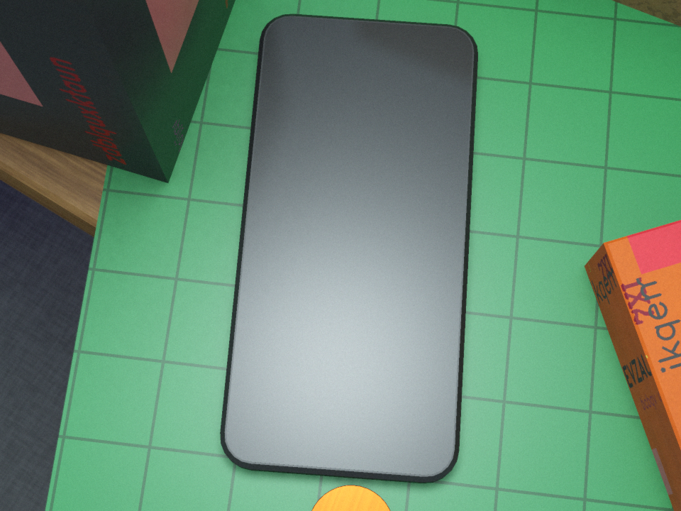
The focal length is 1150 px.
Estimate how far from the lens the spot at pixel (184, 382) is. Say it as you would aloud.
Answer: Three hundred forty-seven millimetres
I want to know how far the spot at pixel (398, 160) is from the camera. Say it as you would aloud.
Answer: Three hundred fifty-six millimetres
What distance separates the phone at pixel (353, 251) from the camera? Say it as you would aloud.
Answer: Three hundred forty-nine millimetres
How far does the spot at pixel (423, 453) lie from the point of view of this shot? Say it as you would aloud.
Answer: Three hundred thirty-four millimetres
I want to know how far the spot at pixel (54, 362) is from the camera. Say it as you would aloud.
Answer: One thousand sixty-four millimetres
